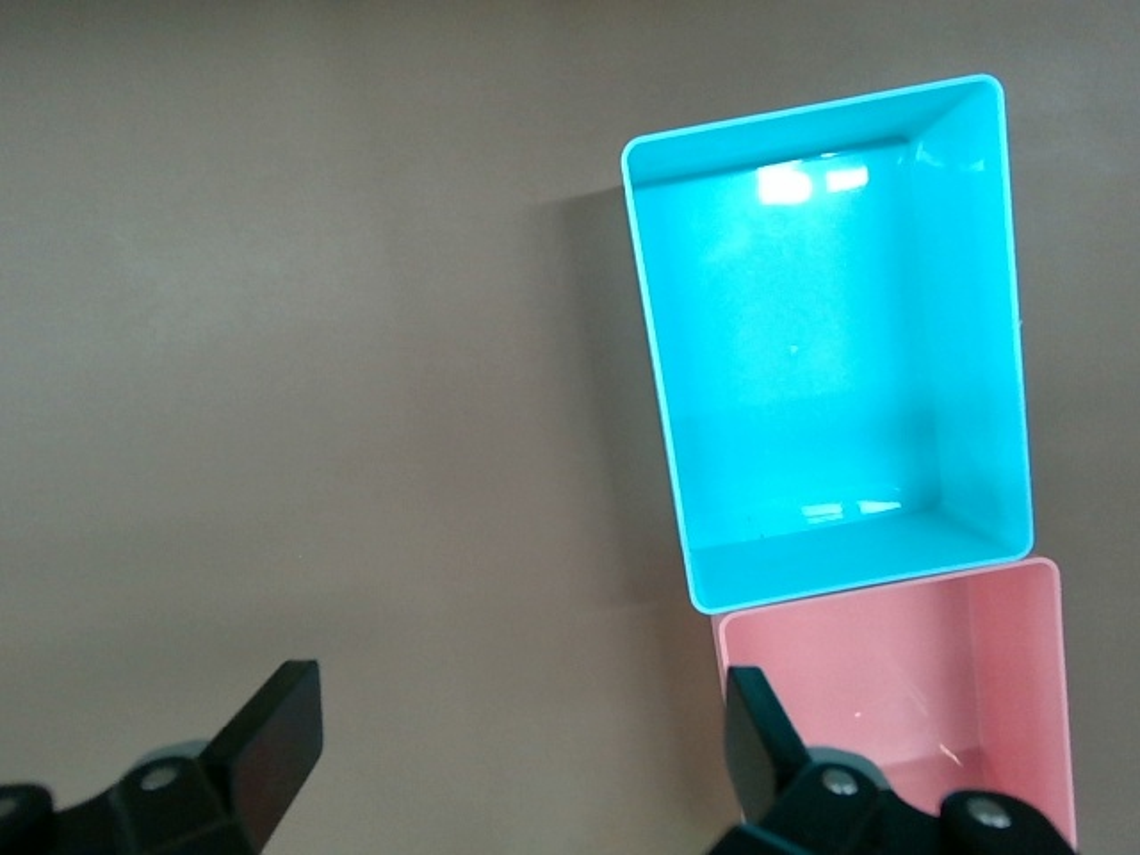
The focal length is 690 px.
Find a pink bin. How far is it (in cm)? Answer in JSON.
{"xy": [932, 677], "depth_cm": 59.1}
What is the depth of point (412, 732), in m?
0.59
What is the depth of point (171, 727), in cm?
58.9
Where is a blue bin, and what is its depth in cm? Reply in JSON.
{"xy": [825, 244], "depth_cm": 53.3}
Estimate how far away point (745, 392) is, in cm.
55.2
